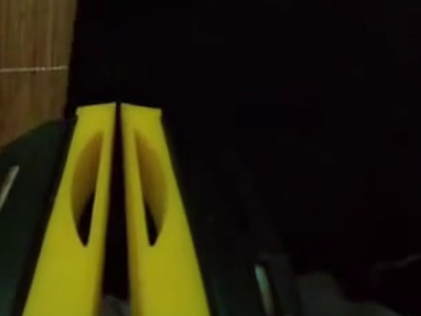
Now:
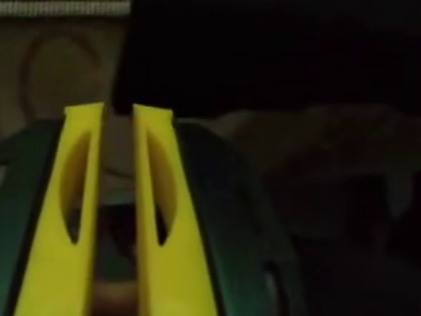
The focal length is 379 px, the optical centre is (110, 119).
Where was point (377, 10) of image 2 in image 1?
[326, 206]
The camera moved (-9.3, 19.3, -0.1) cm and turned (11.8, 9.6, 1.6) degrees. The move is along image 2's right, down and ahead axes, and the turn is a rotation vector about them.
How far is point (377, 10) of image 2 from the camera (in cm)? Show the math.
In image 1: (326, 206)
Lens distortion: too large to triangulate
Depth ≈ 24.6 cm
